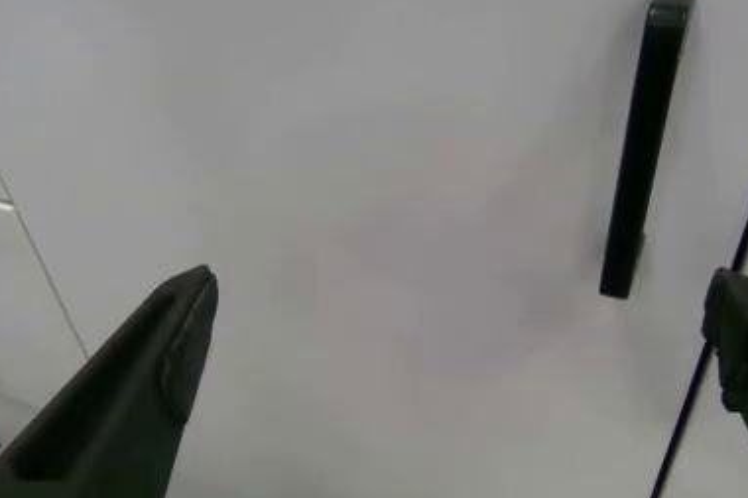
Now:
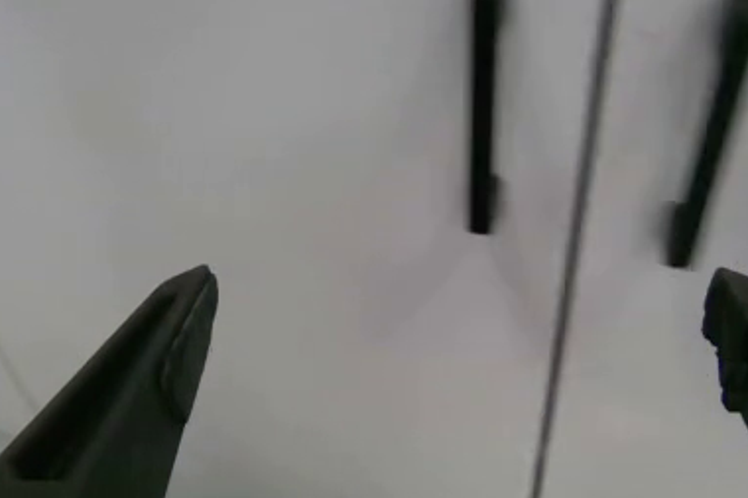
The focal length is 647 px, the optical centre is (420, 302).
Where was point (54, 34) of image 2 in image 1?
[163, 41]
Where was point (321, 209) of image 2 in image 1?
[431, 246]
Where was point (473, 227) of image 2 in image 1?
[604, 288]
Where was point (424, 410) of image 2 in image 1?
[517, 464]
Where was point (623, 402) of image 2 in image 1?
out of view
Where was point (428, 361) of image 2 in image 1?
[529, 415]
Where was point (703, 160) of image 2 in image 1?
out of view
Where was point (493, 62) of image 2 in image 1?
[663, 106]
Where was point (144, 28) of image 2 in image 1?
[258, 40]
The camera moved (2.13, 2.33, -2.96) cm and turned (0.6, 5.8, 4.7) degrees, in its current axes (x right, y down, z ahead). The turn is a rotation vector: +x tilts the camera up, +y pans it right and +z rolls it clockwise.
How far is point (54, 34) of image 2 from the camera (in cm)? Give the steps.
Match in image 1: (163, 41)
Lens distortion: small
Without the rotation = (163, 41) rotated by (-0.6, -5.8, -4.7) degrees = (63, 62)
Shift in y = 62 − 34 = 28 px
Pixels from centre = 62 − 302 = -240 px
Depth = (focal length × move down − pixels from centre × move ahead) ÷ shift = (647 × 2.33 − (-240) × (-2.96)) ÷ 28 = (1507.51 − 710.4) ÷ 28 = 797.11 ÷ 28 = 28.5 cm
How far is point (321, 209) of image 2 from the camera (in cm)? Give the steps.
Match in image 1: (431, 246)
Lens distortion: small
Without the rotation = (431, 246) rotated by (-0.6, -5.8, -4.7) degrees = (361, 255)
Shift in y = 255 − 209 = 46 px
Pixels from centre = 255 − 302 = -47 px
Depth = (focal length × move down − pixels from centre × move ahead) ÷ shift = (647 × 2.33 − (-47) × (-2.96)) ÷ 46 = (1507.51 − 139.12) ÷ 46 = 1368.39 ÷ 46 = 29.7 cm
